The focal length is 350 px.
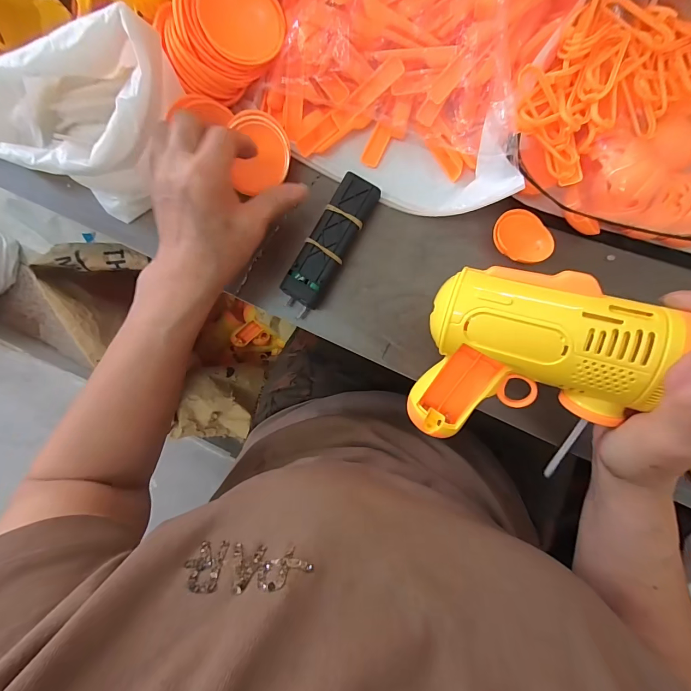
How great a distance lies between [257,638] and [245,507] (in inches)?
2.38

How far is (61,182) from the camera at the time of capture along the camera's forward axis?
0.313m

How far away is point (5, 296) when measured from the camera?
105.3 cm

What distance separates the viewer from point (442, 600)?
6.59 inches

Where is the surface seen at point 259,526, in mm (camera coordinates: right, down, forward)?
(-43, 91, 177)

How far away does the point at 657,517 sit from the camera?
0.210 meters

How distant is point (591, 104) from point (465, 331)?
0.602ft

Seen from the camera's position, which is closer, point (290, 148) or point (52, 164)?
point (52, 164)

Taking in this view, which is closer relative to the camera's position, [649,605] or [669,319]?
[669,319]

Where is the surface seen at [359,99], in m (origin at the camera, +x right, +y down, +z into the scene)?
(0.011, -0.193, 0.275)

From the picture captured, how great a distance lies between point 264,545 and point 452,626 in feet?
0.306

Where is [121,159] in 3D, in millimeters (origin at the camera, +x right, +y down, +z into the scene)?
(-151, -125, 237)

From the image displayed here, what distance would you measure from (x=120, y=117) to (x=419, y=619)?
1.079 ft

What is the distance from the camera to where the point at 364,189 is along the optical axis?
0.921 feet

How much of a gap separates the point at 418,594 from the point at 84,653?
134 millimetres

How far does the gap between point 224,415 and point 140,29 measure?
555 millimetres

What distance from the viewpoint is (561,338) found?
0.190 meters

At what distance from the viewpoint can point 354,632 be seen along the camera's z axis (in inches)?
5.72

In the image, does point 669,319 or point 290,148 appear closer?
point 669,319

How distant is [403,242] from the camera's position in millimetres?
299

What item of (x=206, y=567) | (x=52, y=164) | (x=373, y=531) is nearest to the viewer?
(x=206, y=567)

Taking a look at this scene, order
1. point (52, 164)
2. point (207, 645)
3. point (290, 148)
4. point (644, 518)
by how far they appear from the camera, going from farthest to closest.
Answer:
point (290, 148) → point (52, 164) → point (644, 518) → point (207, 645)

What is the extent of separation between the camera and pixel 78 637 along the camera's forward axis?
12.8 centimetres
